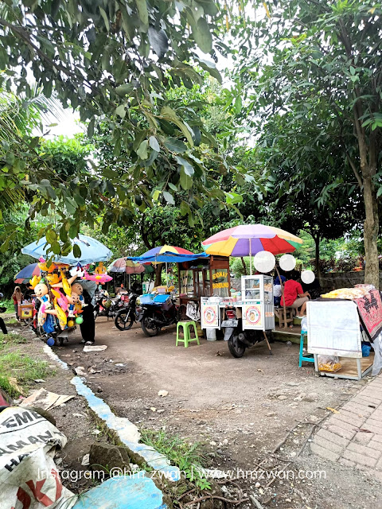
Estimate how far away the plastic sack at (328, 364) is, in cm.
477.0
